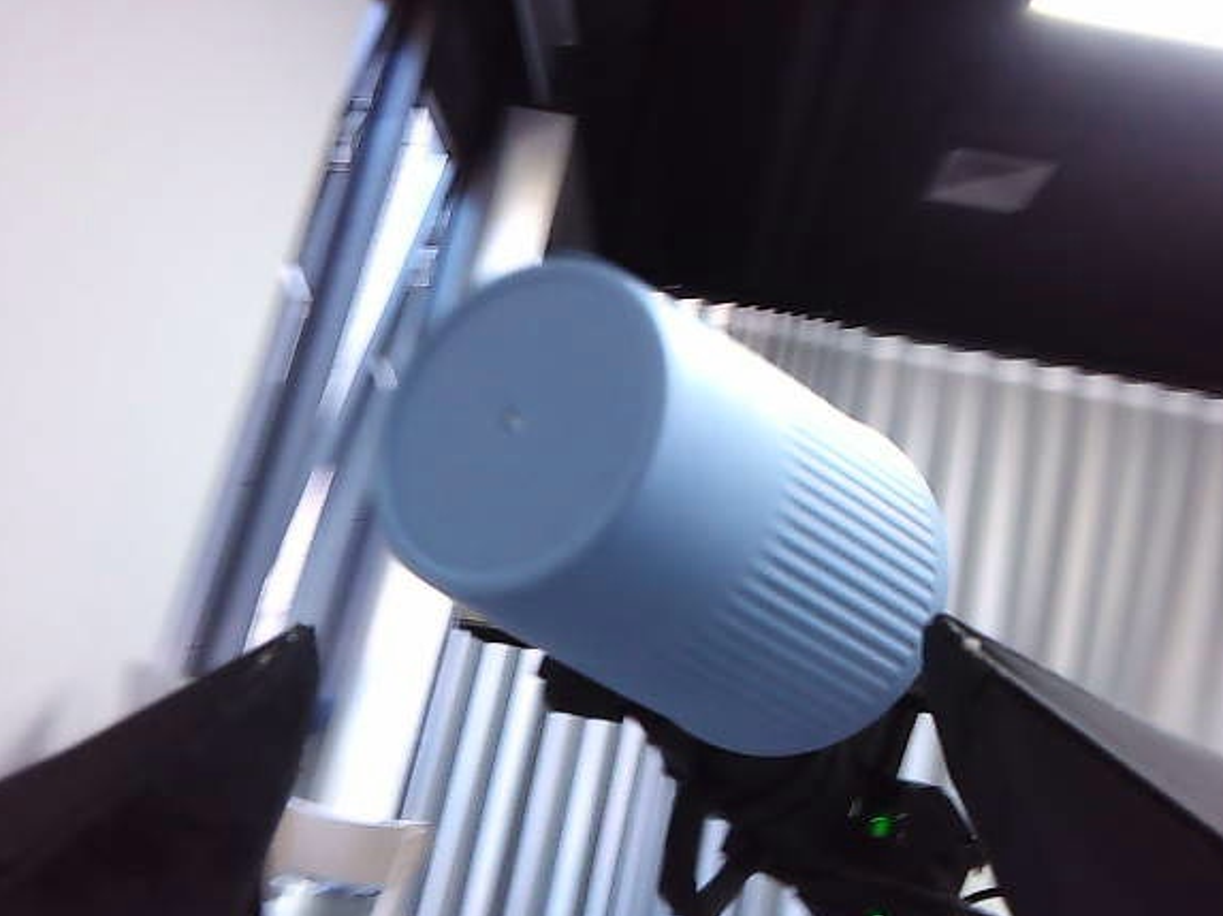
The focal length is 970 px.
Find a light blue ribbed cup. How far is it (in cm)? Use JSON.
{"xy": [602, 475], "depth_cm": 19.3}
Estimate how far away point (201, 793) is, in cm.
10.1
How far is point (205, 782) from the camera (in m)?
0.102
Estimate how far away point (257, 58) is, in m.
1.323
